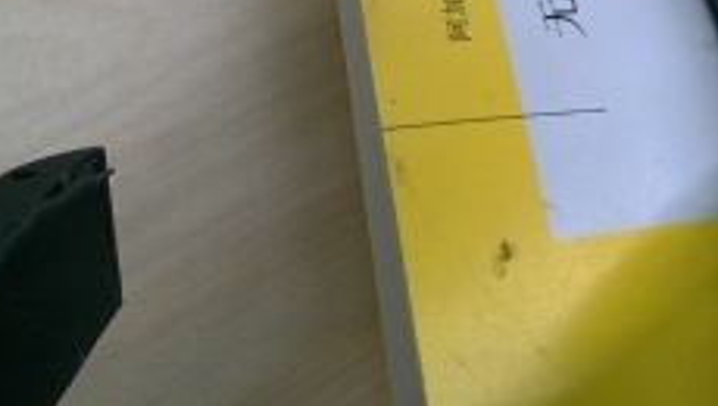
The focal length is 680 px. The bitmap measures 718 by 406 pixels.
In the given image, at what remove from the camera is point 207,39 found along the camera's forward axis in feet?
0.454

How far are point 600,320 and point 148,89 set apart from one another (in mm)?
93

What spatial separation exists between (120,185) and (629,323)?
0.090 m

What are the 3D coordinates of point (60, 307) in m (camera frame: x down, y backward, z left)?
(0.012, -0.081, 0.035)

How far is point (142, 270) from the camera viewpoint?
0.124 metres

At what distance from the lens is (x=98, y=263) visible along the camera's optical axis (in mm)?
90

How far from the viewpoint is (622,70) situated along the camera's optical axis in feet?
0.340

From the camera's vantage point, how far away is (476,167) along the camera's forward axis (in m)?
0.094

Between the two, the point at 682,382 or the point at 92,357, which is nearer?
the point at 682,382

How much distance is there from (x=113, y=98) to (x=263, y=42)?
0.106 feet

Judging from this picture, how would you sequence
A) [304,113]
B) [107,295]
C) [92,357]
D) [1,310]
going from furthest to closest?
[304,113] → [92,357] → [107,295] → [1,310]

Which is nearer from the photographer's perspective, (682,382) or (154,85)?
(682,382)

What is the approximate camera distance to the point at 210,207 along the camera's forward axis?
0.427 feet

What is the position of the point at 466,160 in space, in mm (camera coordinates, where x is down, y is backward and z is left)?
(-6, -94, -15)

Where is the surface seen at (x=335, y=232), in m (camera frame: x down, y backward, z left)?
(0.006, -0.135, 0.004)

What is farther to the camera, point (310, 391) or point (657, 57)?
point (310, 391)

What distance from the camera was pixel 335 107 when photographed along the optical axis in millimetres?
142

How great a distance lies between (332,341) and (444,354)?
0.047 m

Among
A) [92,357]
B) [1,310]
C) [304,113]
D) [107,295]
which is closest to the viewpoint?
[1,310]

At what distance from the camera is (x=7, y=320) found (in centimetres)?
7.0

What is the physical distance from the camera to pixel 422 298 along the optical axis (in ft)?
0.284

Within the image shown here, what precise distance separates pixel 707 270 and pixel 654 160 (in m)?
0.021

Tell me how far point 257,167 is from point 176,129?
0.057 ft
